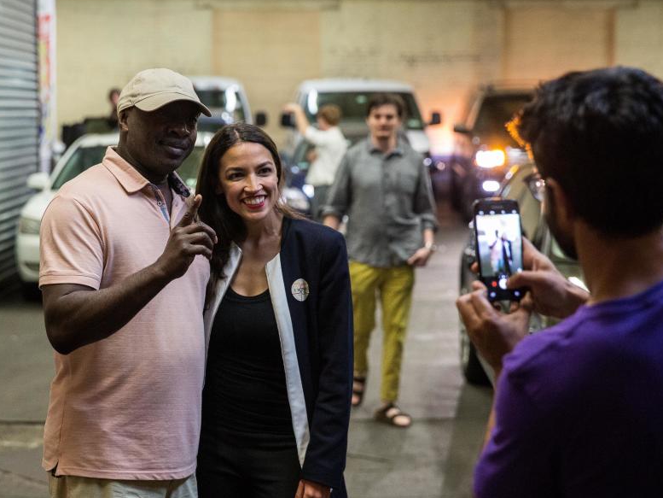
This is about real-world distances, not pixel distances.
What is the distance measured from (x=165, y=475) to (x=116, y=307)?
52 centimetres

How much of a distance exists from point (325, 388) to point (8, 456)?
3629mm

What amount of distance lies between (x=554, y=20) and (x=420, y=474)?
2051 cm

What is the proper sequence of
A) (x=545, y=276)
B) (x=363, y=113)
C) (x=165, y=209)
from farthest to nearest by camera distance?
(x=363, y=113), (x=165, y=209), (x=545, y=276)

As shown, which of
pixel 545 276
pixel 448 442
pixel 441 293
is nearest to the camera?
pixel 545 276

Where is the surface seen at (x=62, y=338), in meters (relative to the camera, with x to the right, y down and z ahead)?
(-0.69, 0.23, 2.97)

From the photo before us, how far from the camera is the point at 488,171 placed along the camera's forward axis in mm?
13371

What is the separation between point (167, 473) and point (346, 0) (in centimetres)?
2238

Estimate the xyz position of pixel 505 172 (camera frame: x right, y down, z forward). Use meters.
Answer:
(2.03, -0.89, 13.68)

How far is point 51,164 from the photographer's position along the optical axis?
14.5m

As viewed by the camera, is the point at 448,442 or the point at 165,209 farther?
the point at 448,442

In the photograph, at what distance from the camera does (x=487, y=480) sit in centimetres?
192

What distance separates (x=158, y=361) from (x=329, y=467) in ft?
2.12

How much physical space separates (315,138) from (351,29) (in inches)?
500

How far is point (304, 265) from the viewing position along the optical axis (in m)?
3.58

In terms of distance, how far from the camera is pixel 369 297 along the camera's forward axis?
23.7 ft

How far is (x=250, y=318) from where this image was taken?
3.50 metres

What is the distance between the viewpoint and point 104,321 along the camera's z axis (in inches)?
116

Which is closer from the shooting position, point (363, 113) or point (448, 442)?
point (448, 442)

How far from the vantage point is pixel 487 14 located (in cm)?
2491

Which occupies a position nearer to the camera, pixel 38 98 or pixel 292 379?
pixel 292 379

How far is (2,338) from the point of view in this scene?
973cm

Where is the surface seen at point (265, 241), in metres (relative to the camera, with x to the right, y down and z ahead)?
(-0.21, -0.02, 3.68)
